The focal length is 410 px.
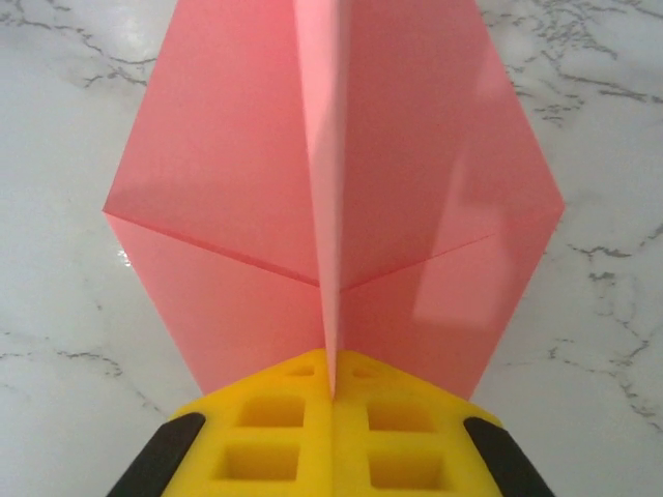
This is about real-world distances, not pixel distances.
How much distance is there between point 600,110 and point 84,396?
16.1cm

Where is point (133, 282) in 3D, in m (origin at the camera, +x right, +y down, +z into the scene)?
(-0.054, 0.010, 0.110)

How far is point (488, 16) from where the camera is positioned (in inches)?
4.08

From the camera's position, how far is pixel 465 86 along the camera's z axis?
9.0cm

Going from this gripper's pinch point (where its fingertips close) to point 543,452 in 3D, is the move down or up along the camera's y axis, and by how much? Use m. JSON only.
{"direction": "down", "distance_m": 0.029}

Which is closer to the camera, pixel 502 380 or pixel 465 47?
pixel 465 47

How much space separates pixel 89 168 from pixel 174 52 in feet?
0.144

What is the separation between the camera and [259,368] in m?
0.098

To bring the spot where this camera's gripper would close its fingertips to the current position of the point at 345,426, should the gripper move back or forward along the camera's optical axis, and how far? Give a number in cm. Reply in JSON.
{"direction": "back", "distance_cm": 3.4}

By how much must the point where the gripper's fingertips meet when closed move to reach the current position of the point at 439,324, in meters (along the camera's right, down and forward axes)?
(0.025, -0.011, 0.002)

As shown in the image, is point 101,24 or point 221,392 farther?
point 101,24

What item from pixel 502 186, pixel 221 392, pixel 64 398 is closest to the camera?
pixel 221 392

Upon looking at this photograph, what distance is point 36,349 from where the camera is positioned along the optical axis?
0.112 metres

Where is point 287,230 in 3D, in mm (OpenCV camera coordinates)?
(-9, -4, 89)

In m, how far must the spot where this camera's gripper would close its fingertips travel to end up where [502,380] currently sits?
0.051

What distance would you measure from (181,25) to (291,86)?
0.027m

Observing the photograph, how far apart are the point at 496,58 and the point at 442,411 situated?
7.7cm

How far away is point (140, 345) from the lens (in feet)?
0.367

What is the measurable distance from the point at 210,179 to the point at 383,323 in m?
0.050

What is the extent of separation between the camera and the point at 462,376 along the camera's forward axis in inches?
4.17

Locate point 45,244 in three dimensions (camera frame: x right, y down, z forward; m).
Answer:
(-0.078, -0.001, 0.109)

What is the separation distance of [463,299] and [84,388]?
10.6cm

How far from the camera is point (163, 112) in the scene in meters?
0.084

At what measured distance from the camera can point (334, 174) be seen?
0.088 metres

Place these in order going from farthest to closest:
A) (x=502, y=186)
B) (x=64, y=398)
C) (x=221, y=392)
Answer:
(x=64, y=398), (x=502, y=186), (x=221, y=392)

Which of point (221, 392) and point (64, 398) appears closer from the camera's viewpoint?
point (221, 392)

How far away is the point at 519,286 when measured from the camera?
9.9 centimetres
